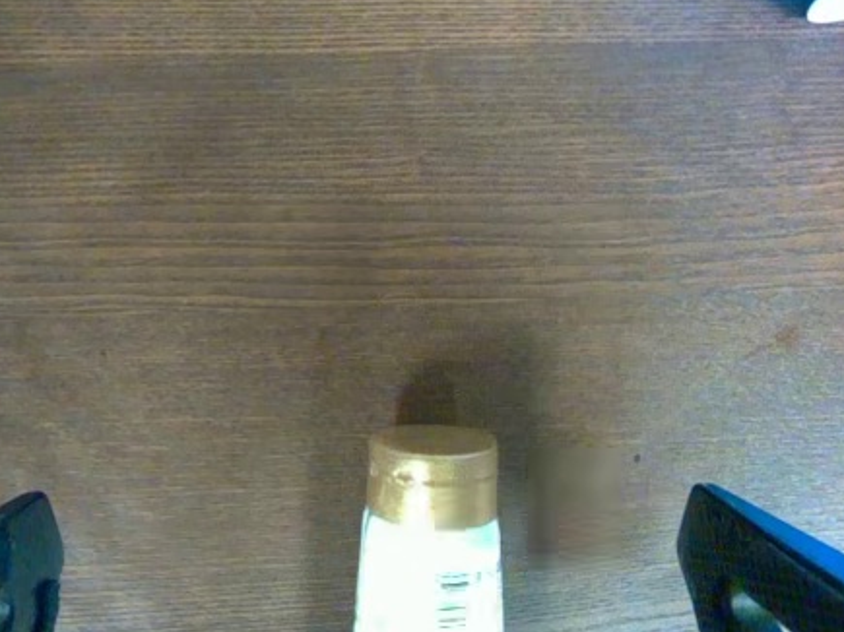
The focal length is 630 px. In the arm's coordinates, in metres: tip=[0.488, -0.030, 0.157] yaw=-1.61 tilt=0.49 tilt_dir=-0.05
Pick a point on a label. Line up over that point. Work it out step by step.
Label: pixel (431, 570)
Spot straight below the gripper: (369, 397)
Offset right in the picture: about 0.022 m
Offset up in the picture: about -0.053 m
Picture right, in the arm's axes = (cos(yaw), sin(yaw)) = (cos(-1.61), sin(-1.61)) = (-0.039, -0.999)
Picture up, in the arm's axes = (-sin(yaw), cos(yaw)) = (0.999, -0.039)
Move = offset right * picture right + offset up * picture up = 0.022 * (-0.039, -0.999) + (-0.053) * (0.999, -0.039) = (-0.054, -0.020) m
New position = tip + move = (0.488, -0.030) + (-0.054, -0.020) = (0.434, -0.050) m
Length of the move = sqrt((-0.054)^2 + (-0.020)^2) = 0.058 m
Already lined up (within 0.02 m)? 0.058 >= 0.02, so no
